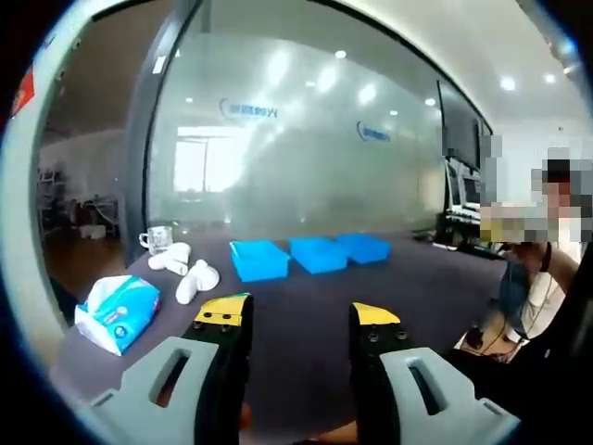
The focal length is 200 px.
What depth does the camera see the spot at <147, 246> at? Its depth is about 17.0 inches.
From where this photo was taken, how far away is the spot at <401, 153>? 40.7 inches or so.
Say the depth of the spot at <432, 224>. That's 49.7 inches.
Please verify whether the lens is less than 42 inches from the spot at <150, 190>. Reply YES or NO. YES
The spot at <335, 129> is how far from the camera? 33.4 inches, roughly.
